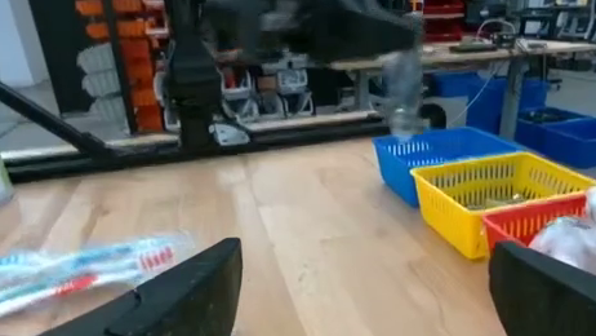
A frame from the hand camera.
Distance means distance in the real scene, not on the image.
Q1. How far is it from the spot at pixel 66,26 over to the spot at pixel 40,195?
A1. 3.43m

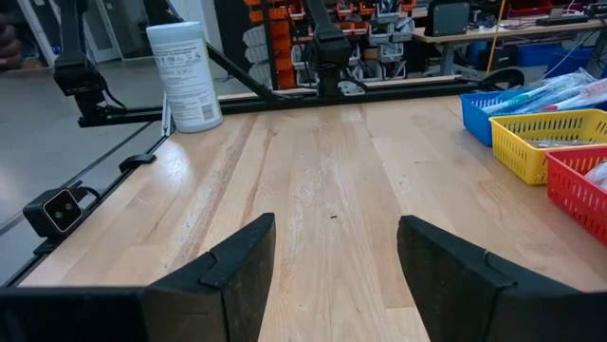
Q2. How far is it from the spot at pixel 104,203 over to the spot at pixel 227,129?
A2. 0.28m

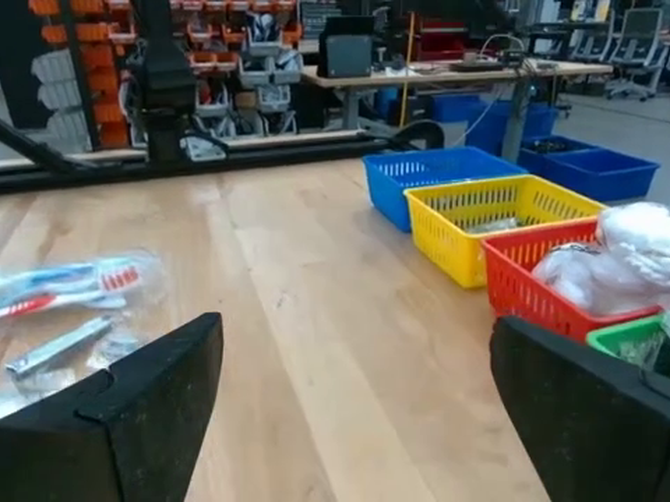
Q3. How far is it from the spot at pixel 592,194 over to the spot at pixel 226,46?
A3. 2.19m

